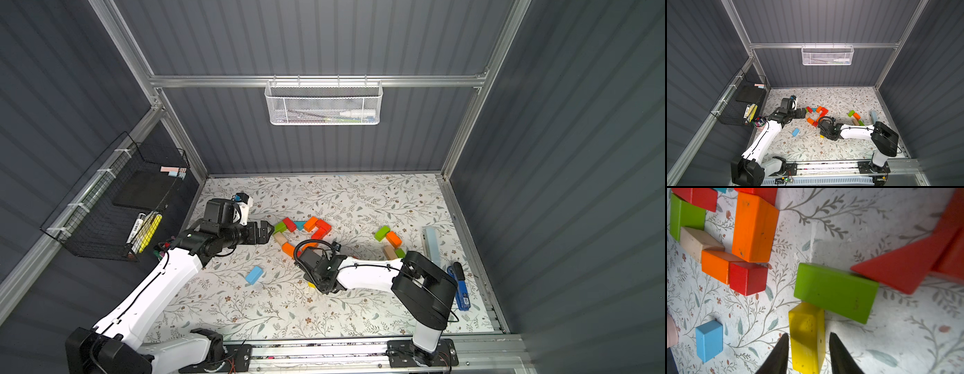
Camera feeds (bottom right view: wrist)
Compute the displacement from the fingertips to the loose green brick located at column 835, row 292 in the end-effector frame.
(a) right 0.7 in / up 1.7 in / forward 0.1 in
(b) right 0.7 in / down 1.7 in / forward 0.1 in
a
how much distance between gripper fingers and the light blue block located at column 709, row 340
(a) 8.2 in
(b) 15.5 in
a
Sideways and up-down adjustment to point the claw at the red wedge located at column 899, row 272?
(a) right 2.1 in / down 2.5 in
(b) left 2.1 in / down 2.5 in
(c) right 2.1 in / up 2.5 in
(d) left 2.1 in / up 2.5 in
c
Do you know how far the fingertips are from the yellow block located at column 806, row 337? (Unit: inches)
0.2 in
